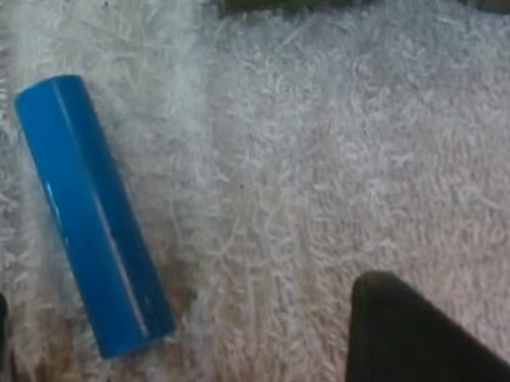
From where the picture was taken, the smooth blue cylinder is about 7.4 in away.
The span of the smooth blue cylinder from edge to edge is 0.7 in.
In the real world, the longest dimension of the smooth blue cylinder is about 2.6 in.
